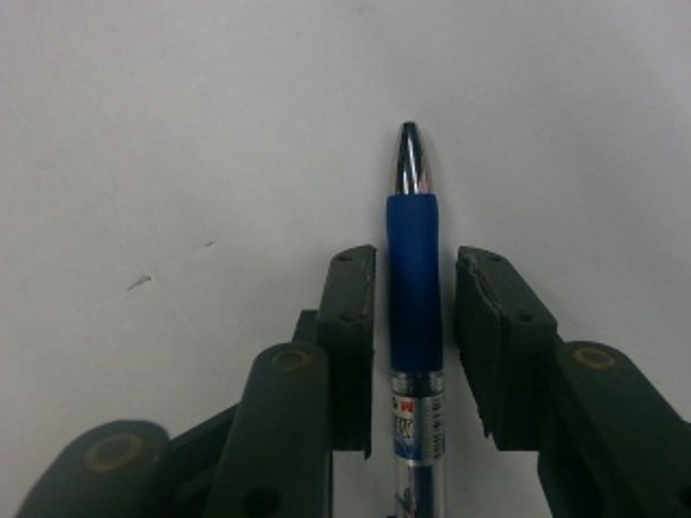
Which of these is closer to the viewer: point (7, 238) or point (260, 378)? point (260, 378)
In this picture, how far from the camera is point (141, 61)? [cm] Just the number. 12.9
please estimate depth for point (476, 195)
[cm] Just the number. 12.8
Depth of point (556, 216) from the viewer? [cm] Just the number. 12.7
